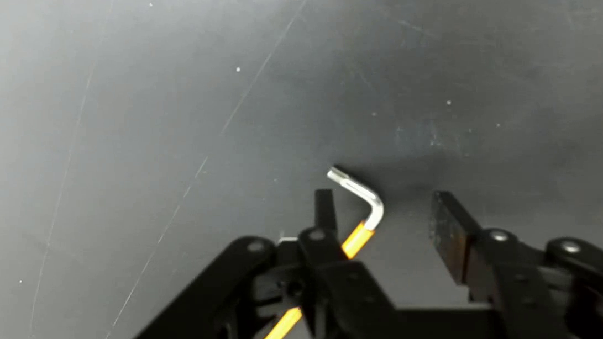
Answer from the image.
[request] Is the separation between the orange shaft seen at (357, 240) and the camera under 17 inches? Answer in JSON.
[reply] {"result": true}
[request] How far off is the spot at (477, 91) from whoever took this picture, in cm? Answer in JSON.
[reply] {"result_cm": 15.9}
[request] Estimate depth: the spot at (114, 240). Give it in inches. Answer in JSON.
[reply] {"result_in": 9.7}
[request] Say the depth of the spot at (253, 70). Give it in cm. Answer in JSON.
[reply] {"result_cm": 17.6}
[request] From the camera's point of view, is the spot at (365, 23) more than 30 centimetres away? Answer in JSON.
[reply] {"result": false}
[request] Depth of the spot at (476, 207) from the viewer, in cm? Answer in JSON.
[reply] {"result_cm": 18.2}
